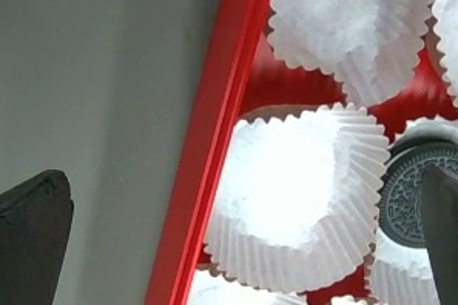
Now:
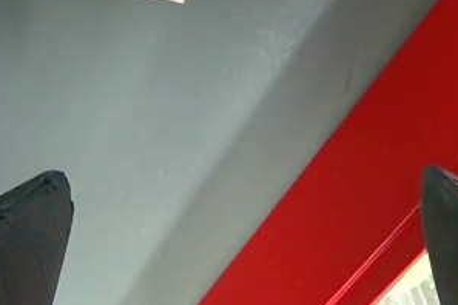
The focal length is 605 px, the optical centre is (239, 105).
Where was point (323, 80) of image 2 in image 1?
[164, 44]
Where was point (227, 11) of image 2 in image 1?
[54, 5]
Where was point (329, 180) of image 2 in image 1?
[192, 130]
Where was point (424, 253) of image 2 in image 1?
[228, 145]
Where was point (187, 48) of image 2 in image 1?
[34, 47]
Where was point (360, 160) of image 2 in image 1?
[202, 99]
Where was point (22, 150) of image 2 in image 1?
out of view
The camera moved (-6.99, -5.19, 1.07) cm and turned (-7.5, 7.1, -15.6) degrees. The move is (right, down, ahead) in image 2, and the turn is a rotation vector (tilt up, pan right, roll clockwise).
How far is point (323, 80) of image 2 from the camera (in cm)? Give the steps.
Same point in image 1: (164, 44)
Lens distortion: small
Without the rotation = (164, 44) rotated by (7.5, -7.1, 15.6) degrees = (116, -68)
Shift in x = 116 - 323 = -207 px
Pixels from centre = 116 - 239 = -123 px
Depth = (focal length · move right - pixels from centre · move ahead) / shift = (605 · (-6.99) - (-123) · 1.07) / (-207) = (-4228.95 - (-131.61)) / (-207) = -4097.34 / (-207) = 19.8 cm
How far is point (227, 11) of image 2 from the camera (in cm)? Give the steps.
Same point in image 1: (54, 5)
Lens distortion: small
Without the rotation = (54, 5) rotated by (7.5, -7.1, 15.6) degrees = (9, -146)
Shift in x = 9 - 227 = -218 px
Pixels from centre = 9 - 239 = -230 px
Depth = (focal length · move right - pixels from centre · move ahead) / shift = (605 · (-6.99) - (-230) · 1.07) / (-218) = (-4228.95 - (-246.1)) / (-218) = -3982.85 / (-218) = 18.3 cm
